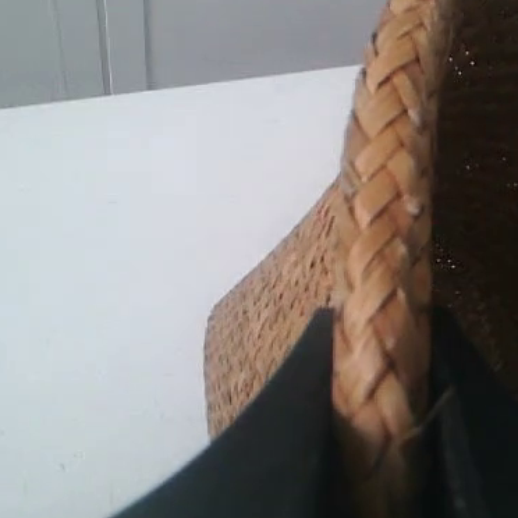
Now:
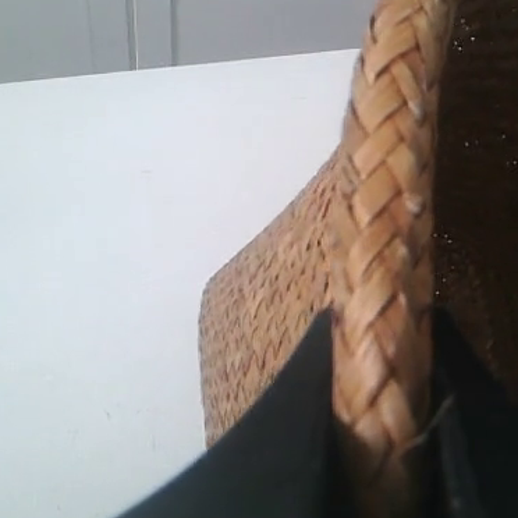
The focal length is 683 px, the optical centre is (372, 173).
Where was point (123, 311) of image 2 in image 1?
[84, 354]
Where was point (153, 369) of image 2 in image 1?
[116, 417]
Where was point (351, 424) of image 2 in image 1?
moved
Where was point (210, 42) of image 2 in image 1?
[187, 64]
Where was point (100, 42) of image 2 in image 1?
[73, 67]
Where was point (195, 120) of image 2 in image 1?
[165, 147]
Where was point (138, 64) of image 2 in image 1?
[113, 89]
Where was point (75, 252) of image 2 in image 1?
[35, 292]
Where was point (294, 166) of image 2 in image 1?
[268, 192]
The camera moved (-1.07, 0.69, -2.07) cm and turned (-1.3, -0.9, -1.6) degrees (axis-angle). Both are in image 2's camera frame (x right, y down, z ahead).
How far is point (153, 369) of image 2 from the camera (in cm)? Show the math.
Same point in image 1: (116, 417)
Lens distortion: small
Corrected for the turn = (116, 417) rotated by (1.3, 0.9, 1.6) degrees = (124, 391)
Shift in x = 124 - 153 = -29 px
Pixels from centre = 124 - 372 = -248 px
Depth = (focal length * move right - pixels from centre * move ahead) / shift = (683 * (-1.07) - (-248) * (-2.07)) / (-29) = (-730.81 - 513.36) / (-29) = -1244.17 / (-29) = 42.9 cm
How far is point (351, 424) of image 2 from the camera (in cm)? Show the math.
Same point in image 1: it moved, so can't triangulate
Depth by eye ~ 7.8 cm
